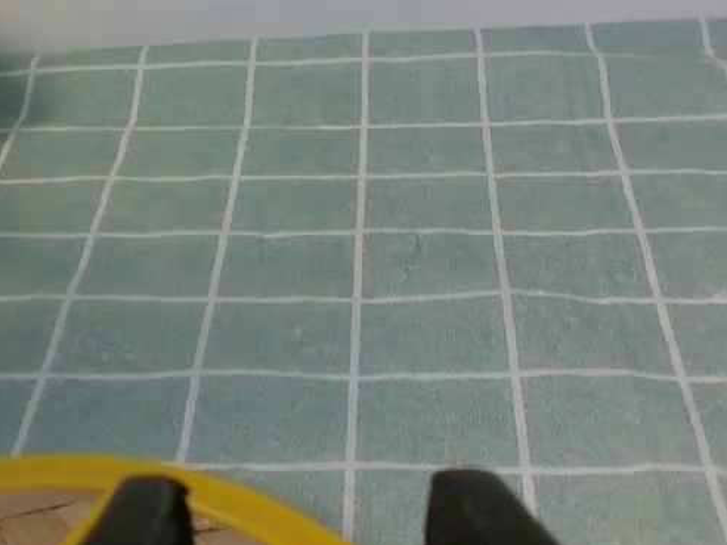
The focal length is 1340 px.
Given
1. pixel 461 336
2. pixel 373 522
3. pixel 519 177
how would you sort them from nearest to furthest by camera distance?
1. pixel 373 522
2. pixel 461 336
3. pixel 519 177

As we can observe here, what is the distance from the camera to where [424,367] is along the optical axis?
1.339 feet

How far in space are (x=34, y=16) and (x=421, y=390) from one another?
0.30 m

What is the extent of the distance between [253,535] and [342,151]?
0.23 m

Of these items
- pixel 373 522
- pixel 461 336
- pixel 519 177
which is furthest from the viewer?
pixel 519 177

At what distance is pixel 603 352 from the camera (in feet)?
1.34

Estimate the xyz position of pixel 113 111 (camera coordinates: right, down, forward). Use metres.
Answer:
(-0.107, -0.069, 0.565)

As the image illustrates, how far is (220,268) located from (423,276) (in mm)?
70

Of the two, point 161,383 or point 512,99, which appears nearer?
point 161,383

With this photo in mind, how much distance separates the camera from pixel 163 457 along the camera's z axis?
380 millimetres

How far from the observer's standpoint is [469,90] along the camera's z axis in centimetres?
55.9

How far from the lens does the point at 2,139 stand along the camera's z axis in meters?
0.55

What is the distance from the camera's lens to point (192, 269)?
1.509ft

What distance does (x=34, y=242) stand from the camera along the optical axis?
0.48 metres

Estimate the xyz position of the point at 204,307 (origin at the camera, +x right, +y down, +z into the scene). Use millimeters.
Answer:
(-52, 12, 441)

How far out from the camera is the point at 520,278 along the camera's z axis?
445 millimetres

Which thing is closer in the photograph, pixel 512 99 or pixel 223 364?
pixel 223 364

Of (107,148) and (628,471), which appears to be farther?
(107,148)

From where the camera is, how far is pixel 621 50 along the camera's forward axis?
580mm

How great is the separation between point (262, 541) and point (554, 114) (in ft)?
0.88

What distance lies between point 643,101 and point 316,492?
251mm

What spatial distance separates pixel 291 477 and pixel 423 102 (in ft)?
0.75

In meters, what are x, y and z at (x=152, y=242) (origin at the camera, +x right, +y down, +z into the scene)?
(-0.076, -0.011, 0.476)
